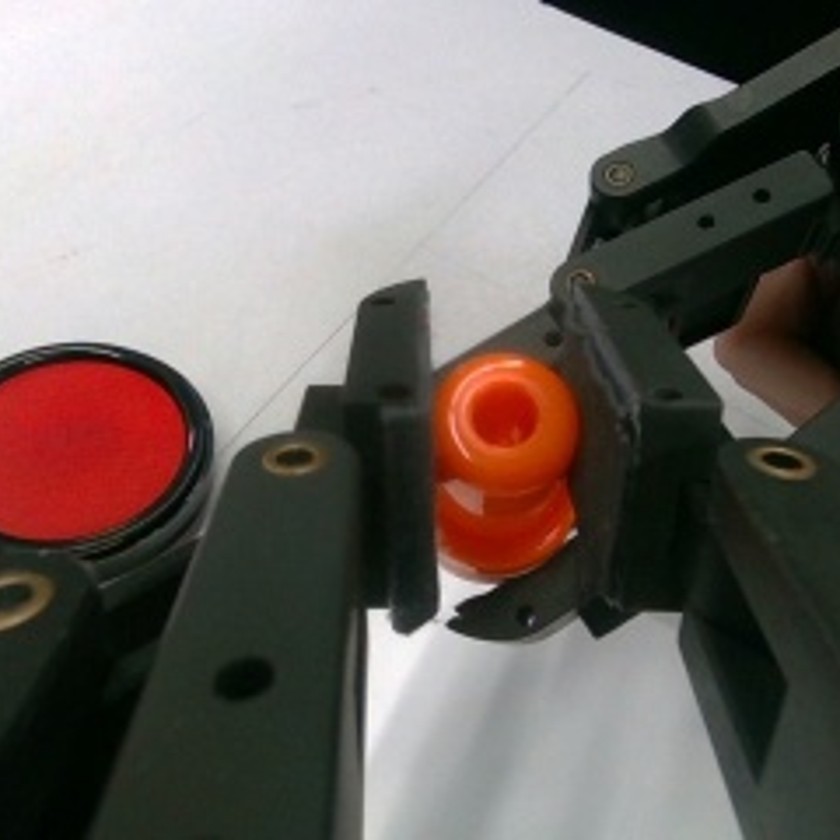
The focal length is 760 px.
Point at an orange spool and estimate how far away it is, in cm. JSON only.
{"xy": [502, 400], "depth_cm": 10.4}
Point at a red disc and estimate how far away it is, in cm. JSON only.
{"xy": [64, 453], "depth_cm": 18.9}
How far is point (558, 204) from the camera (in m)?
0.32
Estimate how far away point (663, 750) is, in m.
0.19
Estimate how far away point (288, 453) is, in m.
0.08
